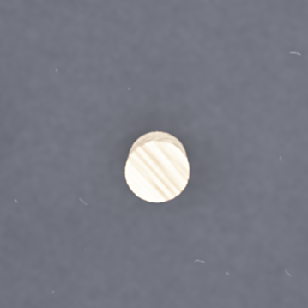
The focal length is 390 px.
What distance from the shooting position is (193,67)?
0.813 feet

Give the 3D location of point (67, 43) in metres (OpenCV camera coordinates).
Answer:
(-0.054, -0.069, 0.245)

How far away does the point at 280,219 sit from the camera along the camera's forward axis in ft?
0.90

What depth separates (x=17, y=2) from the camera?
239 mm

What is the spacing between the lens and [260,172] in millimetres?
266

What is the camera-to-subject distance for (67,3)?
9.41 inches

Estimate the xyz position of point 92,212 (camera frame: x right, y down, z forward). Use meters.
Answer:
(-0.043, 0.041, 0.275)

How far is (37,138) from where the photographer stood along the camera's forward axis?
0.859ft

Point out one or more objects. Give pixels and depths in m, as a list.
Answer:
- cylinder [157, 167]: 0.237 m

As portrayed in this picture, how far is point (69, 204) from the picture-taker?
27.4cm

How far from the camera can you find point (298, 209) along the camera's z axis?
0.896 ft
